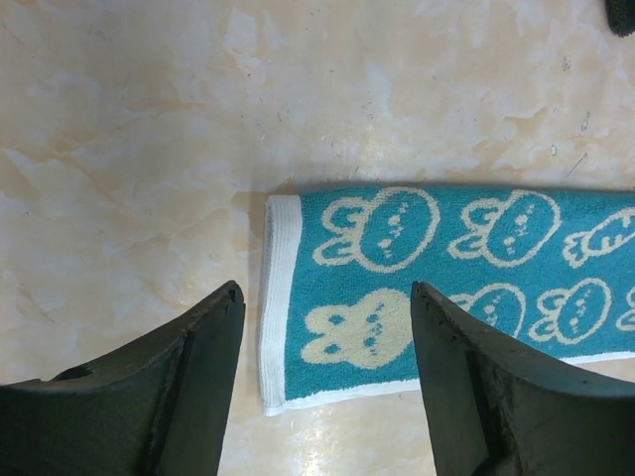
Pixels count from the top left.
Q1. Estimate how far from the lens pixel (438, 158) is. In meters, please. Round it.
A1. 0.22 meters.

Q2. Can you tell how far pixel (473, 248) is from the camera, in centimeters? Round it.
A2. 24 centimeters.

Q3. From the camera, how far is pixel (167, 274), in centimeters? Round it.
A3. 20 centimeters.

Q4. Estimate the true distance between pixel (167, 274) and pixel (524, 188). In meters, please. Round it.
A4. 0.20 meters.

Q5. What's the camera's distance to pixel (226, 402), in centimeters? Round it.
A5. 12 centimeters.

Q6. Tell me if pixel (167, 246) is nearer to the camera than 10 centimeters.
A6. No.

